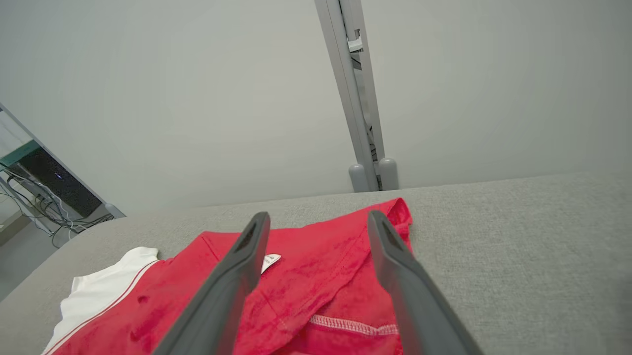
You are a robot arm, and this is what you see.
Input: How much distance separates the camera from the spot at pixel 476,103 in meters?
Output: It's roughly 0.439 m from the lens.
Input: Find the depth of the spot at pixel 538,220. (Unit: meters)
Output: Approximately 0.205 m.
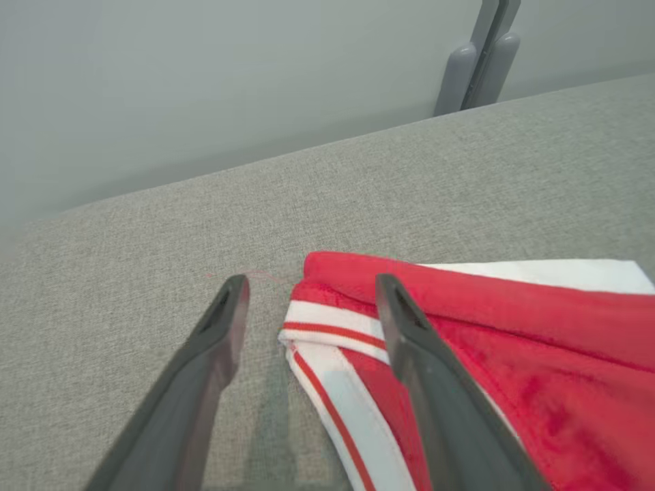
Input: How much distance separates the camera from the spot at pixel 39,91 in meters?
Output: It's roughly 0.324 m from the lens.
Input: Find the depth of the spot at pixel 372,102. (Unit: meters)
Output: Approximately 0.478 m.
